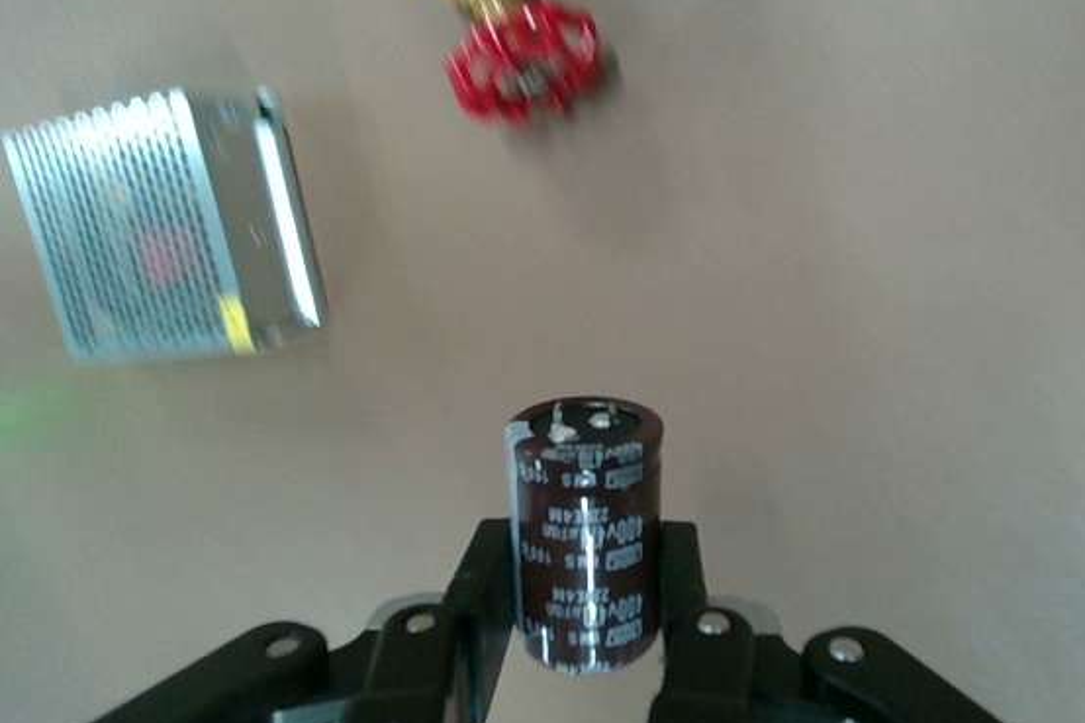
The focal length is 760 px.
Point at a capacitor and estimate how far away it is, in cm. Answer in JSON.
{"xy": [584, 453], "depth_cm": 13.8}
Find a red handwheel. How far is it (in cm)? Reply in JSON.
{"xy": [523, 59], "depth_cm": 23.4}
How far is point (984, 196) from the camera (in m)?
0.239
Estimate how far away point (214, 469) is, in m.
0.378
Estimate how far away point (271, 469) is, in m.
0.365
